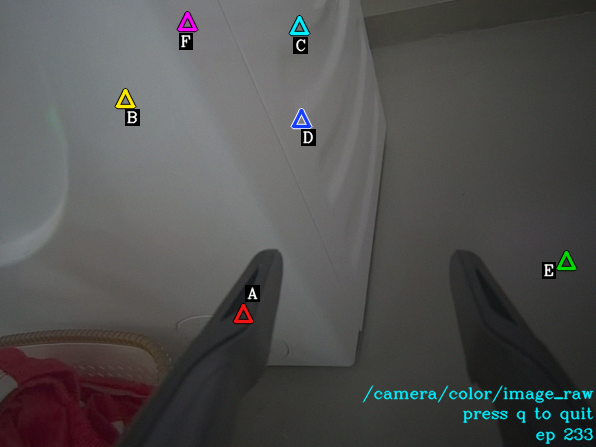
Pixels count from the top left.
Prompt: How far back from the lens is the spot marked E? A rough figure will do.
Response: 440 millimetres, roughly.

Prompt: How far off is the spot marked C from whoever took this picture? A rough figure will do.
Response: It's about 319 millimetres away.

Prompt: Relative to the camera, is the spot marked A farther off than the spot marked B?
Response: No.

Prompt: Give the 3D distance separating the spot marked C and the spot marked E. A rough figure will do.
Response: Around 376 millimetres.

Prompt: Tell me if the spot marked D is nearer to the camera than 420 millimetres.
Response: Yes.

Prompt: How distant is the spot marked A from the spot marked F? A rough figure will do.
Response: That's roughly 160 millimetres.

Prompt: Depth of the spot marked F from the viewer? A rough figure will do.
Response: The spot marked F sits about 192 millimetres away.

